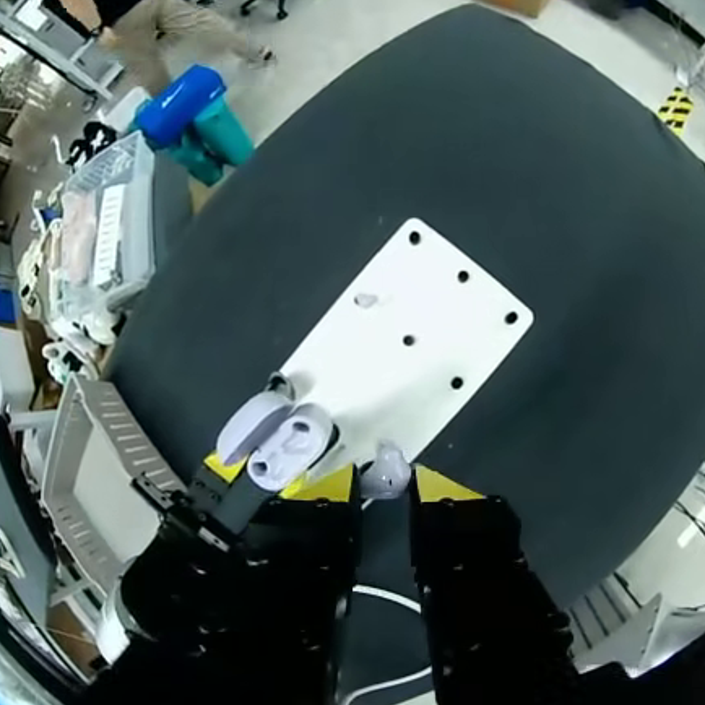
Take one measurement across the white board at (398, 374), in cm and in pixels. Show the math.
Actual size ≈ 16.0 cm
Endpoints: (327, 312), (451, 420)
Apparent size = √((451 − 327)² + (420 − 312)²) = 164 px
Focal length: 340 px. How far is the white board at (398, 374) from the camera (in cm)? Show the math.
Distance = focal length × actual size / apparent size = 340 × 16.0 / 164 = 33.2 cm
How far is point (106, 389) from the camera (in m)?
0.369
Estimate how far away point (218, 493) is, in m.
0.165
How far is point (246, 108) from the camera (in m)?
1.270
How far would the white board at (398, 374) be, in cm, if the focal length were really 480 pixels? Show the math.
Distance = focal length × actual size / apparent size = 480 × 16.0 / 164 = 46.8 cm
